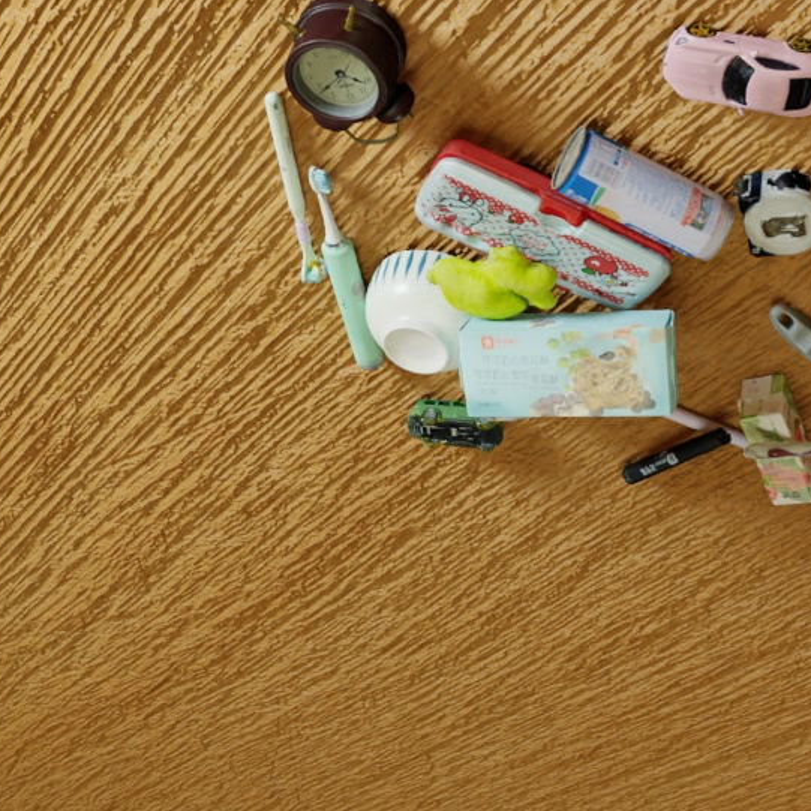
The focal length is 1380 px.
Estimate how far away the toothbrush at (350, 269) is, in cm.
117.2
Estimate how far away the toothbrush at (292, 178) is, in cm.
111.8
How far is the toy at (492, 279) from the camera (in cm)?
109.1
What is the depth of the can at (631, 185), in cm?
104.6
